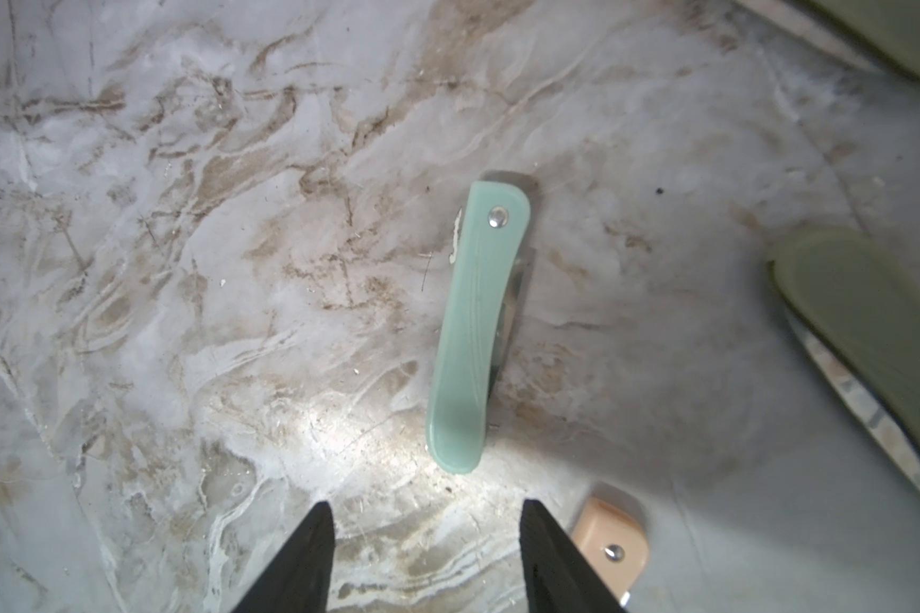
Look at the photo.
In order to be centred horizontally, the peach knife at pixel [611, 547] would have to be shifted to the left.
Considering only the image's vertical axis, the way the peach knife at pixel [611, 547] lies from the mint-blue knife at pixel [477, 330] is down.
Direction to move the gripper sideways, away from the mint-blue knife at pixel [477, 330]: left.
